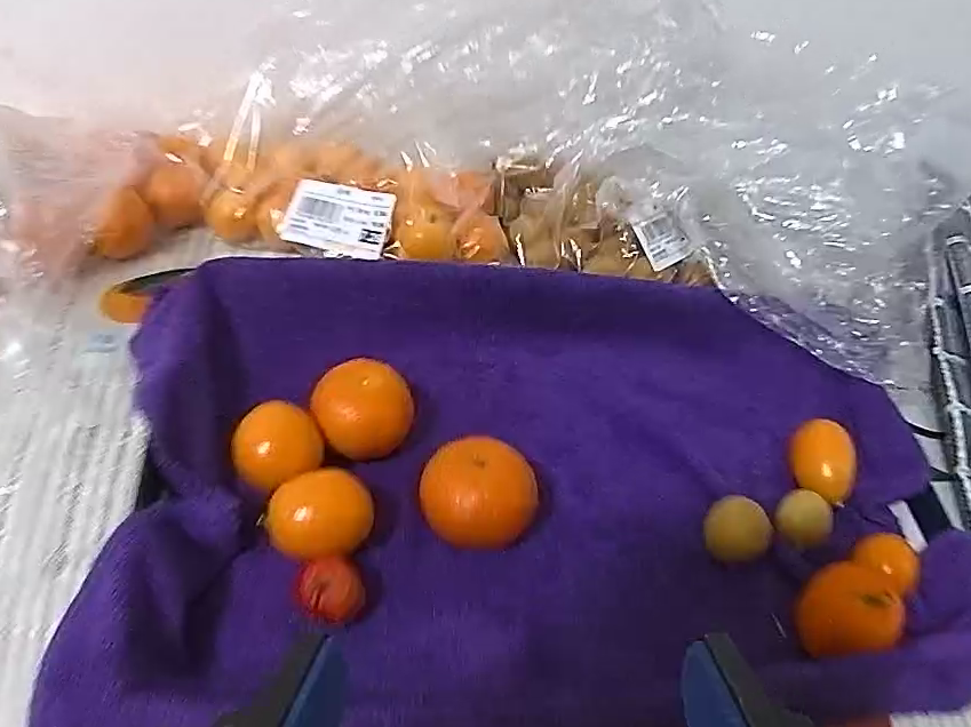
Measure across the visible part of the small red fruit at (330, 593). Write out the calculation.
Actual size ≈ 2.3 cm
Endpoints: (314, 560), (346, 625)
Size in pixels = sqrt((346 - 314)^2 + (625 - 560)^2) = 72 px
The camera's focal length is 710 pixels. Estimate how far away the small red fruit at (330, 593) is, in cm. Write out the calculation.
Distance from the camera = focal length * actual size / size in pixels = 710 * 2.3 / 72 = 22.7 cm
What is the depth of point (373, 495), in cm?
26.2
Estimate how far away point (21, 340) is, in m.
0.265
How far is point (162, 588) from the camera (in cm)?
19.7
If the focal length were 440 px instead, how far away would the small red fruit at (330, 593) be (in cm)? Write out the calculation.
Distance from the camera = focal length * actual size / size in pixels = 440 * 2.3 / 72 = 14.1 cm
